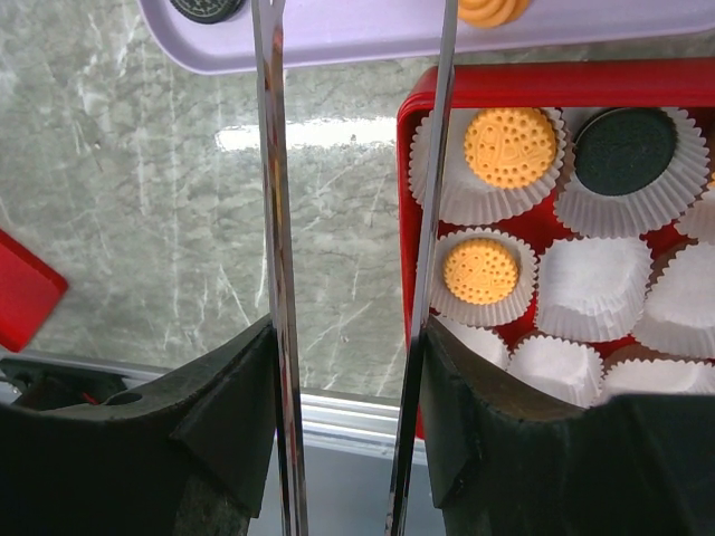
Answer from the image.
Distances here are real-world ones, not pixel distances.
Input: how far is it the spot at x=496, y=152 to the spot at x=111, y=132
Use a full sentence.
Output: The distance separating the spot at x=496, y=152 and the spot at x=111, y=132 is roughly 27 cm.
Input: What depth would a depth sensor at the camera report for the spot at x=221, y=389? Use a full sentence.
Output: Measured from the camera, the spot at x=221, y=389 is 8 cm away.
Input: Compare the depth of the spot at x=496, y=152 and the spot at x=518, y=332; which is closer to the camera? Use a full sentence.
Output: Looking at the spot at x=496, y=152 and the spot at x=518, y=332, the camera sits closer to the spot at x=496, y=152.
Input: What's the camera's distance to the spot at x=658, y=133? Use a full sentence.
Output: Judging by eye, the spot at x=658, y=133 is 21 cm from the camera.
Input: From where the camera sits, does the spot at x=161, y=233 lie nearer than the spot at x=331, y=470?
Output: yes
Input: how far is it the spot at x=161, y=233 to the spot at x=331, y=470
Use a full sentence.
Output: From the spot at x=161, y=233 to the spot at x=331, y=470 it is 34 cm.
Input: At what distance from the camera does the spot at x=111, y=132 appear? Use a full sentence.
Output: The depth of the spot at x=111, y=132 is 32 cm.
